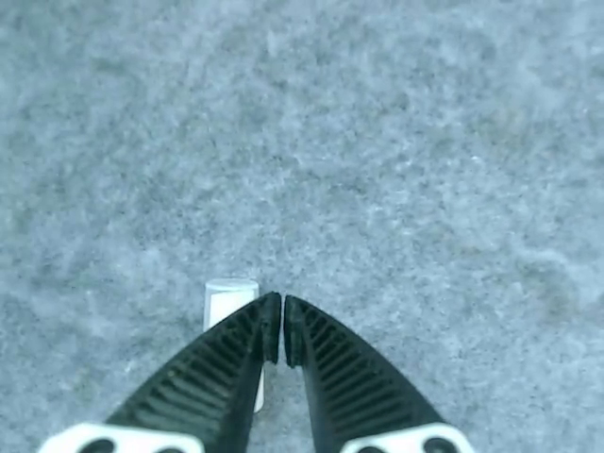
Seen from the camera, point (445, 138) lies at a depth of 13.5cm.
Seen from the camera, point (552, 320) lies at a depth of 13.8cm.
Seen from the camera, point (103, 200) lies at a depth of 14.8cm.
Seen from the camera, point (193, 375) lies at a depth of 9.1cm.
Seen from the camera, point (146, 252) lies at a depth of 14.8cm.
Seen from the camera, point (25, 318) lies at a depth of 15.6cm.
